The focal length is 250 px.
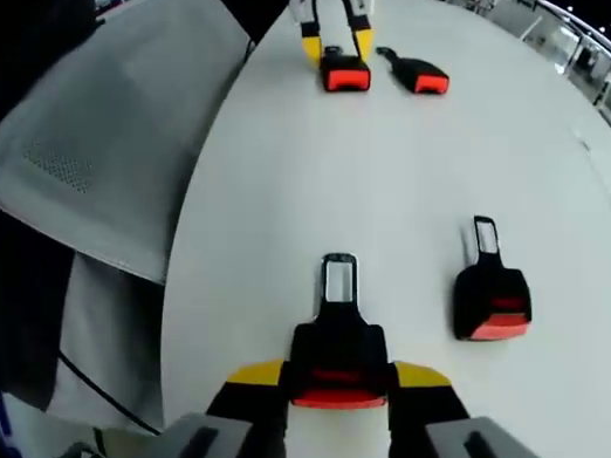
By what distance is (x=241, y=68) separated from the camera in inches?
13.38

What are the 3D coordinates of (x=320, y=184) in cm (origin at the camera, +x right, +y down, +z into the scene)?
(1.1, -3.4, 18.4)

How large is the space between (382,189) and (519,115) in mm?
290

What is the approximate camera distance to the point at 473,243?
5.90 inches

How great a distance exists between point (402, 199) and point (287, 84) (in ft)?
0.66

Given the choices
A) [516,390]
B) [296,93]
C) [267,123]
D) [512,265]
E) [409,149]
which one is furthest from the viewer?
[296,93]

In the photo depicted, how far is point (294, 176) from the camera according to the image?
0.19 metres

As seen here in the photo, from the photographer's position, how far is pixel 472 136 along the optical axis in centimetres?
20.3

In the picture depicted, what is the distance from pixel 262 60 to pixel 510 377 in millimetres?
466

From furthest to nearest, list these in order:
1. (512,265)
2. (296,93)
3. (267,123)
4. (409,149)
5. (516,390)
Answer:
(296,93)
(267,123)
(409,149)
(512,265)
(516,390)

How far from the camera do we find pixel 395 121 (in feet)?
0.70

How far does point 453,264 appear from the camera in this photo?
0.475 ft

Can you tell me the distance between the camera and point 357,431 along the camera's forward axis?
0.340 feet

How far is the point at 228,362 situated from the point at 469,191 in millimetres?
220

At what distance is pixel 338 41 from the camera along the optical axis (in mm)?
335

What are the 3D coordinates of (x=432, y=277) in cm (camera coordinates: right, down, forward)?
(8.2, 3.0, 14.3)

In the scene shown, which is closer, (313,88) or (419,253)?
(419,253)

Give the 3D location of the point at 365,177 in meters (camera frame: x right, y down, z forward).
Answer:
(0.045, -0.040, 0.183)

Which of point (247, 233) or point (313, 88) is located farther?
point (313, 88)

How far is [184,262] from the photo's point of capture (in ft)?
0.54

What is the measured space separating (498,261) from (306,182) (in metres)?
0.15

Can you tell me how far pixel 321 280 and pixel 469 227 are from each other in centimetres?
11.8

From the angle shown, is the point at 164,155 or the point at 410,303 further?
the point at 164,155
